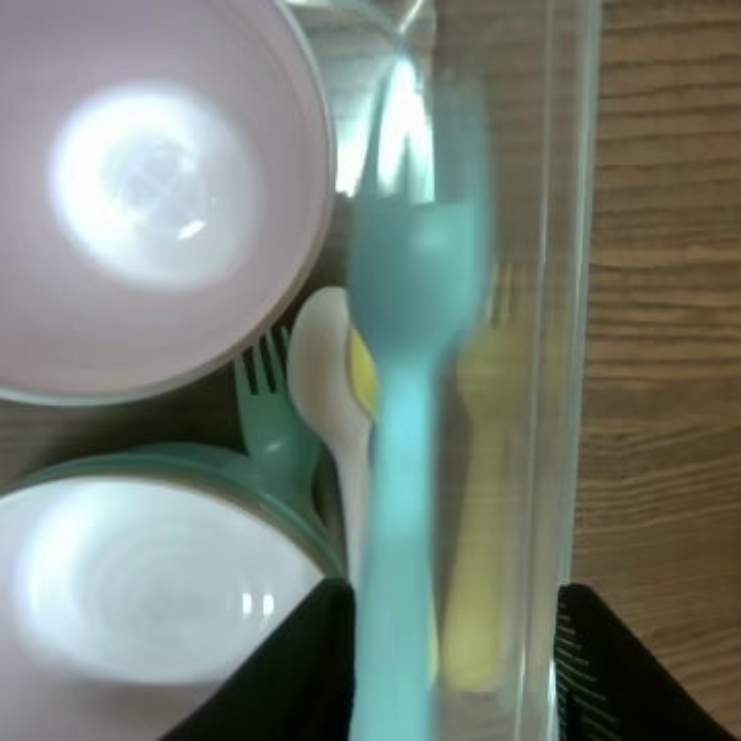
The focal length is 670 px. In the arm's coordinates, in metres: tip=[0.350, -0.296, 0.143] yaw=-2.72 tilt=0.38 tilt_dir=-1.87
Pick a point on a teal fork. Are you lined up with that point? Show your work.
Teal fork: at (280, 439)
Where the gripper would land: (353, 402)
Gap right in the picture ~ -0.025 m
Gap up in the picture ~ -0.013 m
Picture right, in the arm's axes = (cos(yaw), sin(yaw)) = (cos(-2.72), sin(-2.72)) = (-0.912, -0.409)
Picture up, in the arm's axes = (-sin(yaw), cos(yaw)) = (0.409, -0.912)
Move = gap right * picture right + gap up * picture up = -0.025 * (-0.912, -0.409) + (-0.013) * (0.409, -0.912) = (0.017, 0.022) m
Goal = tip + move = (0.350, -0.296) + (0.017, 0.022) = (0.367, -0.274) m
Length of the move = sqrt(0.017**2 + 0.022**2) = 0.028 m
Lined up (within 0.02 m)? 0.028 >= 0.02, so no
